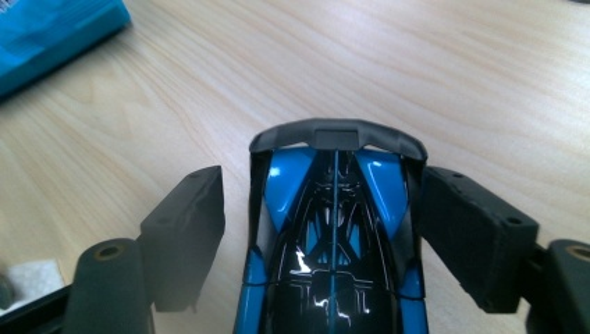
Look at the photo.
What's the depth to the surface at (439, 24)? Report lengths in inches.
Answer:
7.6 inches
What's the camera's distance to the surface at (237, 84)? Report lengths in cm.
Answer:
18.0 centimetres
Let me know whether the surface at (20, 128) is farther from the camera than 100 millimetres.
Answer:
yes
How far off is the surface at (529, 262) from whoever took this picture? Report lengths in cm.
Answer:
6.3 centimetres
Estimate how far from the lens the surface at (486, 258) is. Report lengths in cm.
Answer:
6.8 centimetres
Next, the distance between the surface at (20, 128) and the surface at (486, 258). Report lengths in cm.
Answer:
23.3 centimetres
